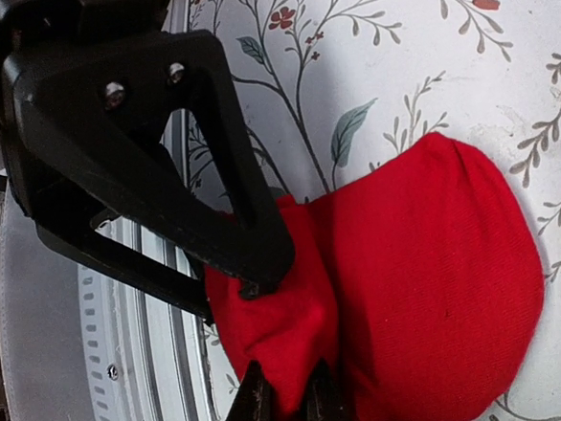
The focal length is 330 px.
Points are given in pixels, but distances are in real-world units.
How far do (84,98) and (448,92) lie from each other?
107 mm

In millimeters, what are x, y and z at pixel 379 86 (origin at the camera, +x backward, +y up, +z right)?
(-111, 46, 37)

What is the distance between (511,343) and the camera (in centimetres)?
7.0

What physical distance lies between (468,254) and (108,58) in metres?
0.105

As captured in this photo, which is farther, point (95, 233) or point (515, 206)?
point (95, 233)

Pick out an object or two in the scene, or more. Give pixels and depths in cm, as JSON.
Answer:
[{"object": "socks", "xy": [437, 283], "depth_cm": 8.5}]

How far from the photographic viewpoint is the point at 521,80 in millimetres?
82

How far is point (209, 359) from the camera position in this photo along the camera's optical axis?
133 mm

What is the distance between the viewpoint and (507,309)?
72 millimetres

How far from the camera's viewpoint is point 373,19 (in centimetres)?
11.6

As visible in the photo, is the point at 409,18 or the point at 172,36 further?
the point at 409,18

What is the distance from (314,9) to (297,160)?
0.076 metres

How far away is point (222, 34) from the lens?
0.165 m

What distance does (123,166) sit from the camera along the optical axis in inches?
2.46

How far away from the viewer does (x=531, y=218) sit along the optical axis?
7.7 centimetres

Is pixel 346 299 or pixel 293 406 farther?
pixel 346 299

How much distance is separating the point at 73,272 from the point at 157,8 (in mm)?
214

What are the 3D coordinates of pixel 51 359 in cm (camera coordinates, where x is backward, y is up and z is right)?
(-23.2, -14.0, -21.5)
